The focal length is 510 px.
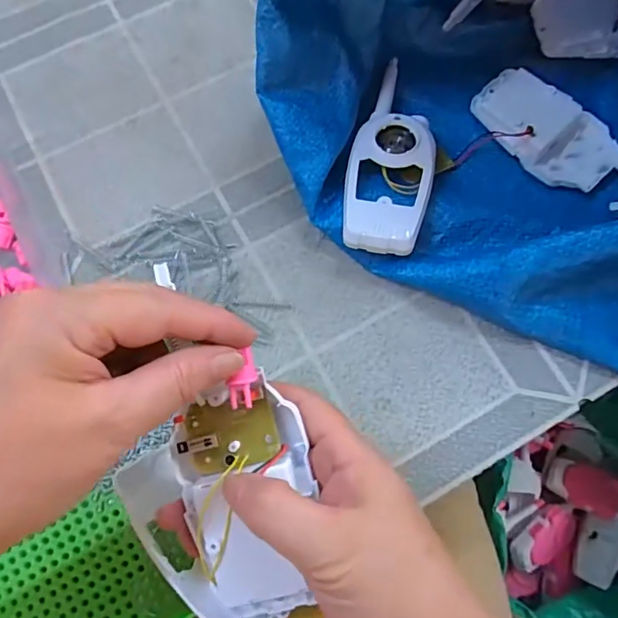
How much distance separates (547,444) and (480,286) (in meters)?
0.55

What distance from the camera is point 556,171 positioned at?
379mm

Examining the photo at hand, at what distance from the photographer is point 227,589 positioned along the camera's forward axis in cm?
23.0

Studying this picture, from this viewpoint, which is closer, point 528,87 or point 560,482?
point 528,87

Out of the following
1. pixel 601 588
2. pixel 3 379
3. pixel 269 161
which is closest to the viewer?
pixel 3 379

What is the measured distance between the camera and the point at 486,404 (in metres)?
0.34

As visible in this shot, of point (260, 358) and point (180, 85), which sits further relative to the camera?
point (180, 85)

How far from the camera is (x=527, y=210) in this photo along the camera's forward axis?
35.9 centimetres

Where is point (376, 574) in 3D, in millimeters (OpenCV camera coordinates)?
(25, 100, 191)

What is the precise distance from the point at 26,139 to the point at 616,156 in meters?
0.45

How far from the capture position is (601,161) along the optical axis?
0.37 metres

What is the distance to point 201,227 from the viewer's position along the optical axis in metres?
0.37

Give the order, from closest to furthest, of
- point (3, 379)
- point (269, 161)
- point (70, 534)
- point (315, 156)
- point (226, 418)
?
point (3, 379)
point (226, 418)
point (70, 534)
point (315, 156)
point (269, 161)

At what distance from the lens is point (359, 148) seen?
0.36 metres

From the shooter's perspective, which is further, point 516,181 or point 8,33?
point 8,33

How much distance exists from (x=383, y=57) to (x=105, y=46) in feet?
0.76

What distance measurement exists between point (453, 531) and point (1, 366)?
0.43m

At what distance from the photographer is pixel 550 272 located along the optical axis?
0.32 meters

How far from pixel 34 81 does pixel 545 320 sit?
0.43 meters

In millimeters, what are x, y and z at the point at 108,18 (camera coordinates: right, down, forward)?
(-170, -247, 431)

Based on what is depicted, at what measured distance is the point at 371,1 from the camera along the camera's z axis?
344mm

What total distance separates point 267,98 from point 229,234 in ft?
0.32

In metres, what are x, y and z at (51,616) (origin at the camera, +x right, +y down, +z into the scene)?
(-0.147, 0.176, 0.290)
